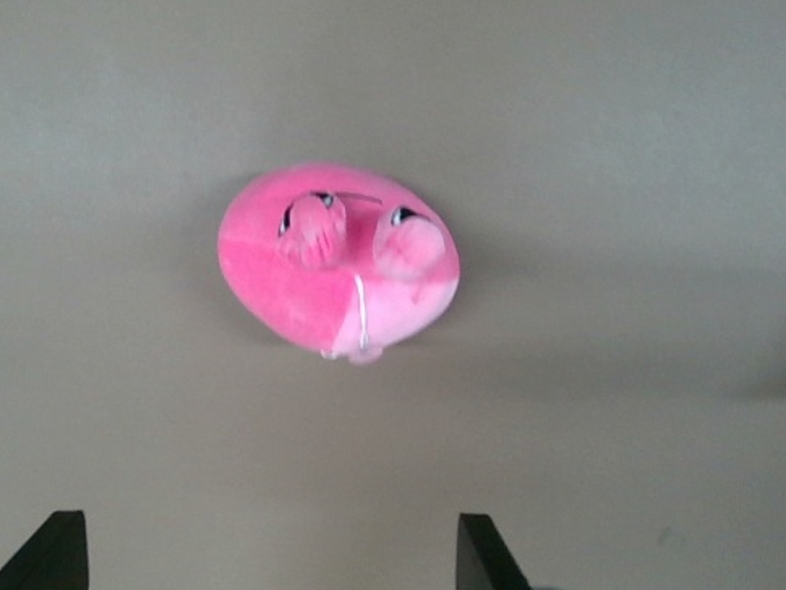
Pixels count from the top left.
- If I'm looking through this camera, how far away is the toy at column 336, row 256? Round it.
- 0.42 m
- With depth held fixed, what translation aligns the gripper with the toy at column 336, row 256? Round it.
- right: 0.03 m and up: 0.08 m
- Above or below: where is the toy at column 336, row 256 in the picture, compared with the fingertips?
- above
